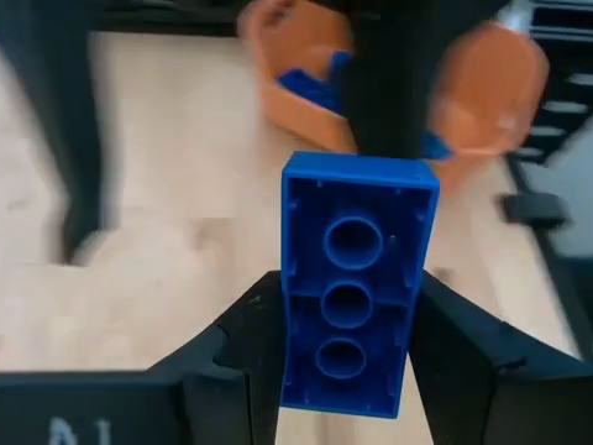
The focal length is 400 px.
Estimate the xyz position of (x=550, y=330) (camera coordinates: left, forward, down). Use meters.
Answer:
(-0.173, 0.266, 0.074)

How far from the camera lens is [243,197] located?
0.965 ft

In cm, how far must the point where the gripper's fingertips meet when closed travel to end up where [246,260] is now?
16.8

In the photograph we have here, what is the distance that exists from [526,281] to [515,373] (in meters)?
0.264

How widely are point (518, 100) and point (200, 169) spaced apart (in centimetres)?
24.0

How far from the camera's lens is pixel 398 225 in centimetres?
8.4

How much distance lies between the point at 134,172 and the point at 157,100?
7.2 centimetres

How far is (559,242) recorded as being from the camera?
11.76 inches

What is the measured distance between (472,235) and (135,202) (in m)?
0.247

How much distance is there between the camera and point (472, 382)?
64mm

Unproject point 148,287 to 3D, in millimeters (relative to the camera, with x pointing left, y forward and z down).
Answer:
(94, 256, 41)

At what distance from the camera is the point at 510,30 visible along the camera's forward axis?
11.66 inches

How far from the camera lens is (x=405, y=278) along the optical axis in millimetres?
86

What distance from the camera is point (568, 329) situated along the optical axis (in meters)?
0.267

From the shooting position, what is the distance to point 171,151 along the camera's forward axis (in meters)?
0.308

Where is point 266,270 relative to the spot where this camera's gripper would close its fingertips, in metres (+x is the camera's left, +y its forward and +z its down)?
(0.033, 0.160, 0.012)

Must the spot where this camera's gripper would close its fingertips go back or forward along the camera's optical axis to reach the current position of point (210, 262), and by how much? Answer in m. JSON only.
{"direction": "forward", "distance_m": 0.159}

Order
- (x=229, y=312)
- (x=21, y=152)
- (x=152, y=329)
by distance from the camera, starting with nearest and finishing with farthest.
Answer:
(x=229, y=312), (x=152, y=329), (x=21, y=152)

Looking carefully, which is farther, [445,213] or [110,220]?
[445,213]

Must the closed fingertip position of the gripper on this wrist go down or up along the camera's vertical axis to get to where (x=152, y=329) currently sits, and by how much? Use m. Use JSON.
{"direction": "down", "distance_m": 0.045}

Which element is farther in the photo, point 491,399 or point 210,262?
point 210,262

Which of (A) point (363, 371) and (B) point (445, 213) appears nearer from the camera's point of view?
(A) point (363, 371)

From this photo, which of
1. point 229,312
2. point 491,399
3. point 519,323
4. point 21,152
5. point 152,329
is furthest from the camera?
point 21,152

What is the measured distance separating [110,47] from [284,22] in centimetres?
15.8

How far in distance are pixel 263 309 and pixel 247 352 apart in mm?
16

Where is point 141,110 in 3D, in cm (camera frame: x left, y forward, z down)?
(12.5, 32.5, -9.0)

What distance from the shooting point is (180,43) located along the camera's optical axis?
1.201ft
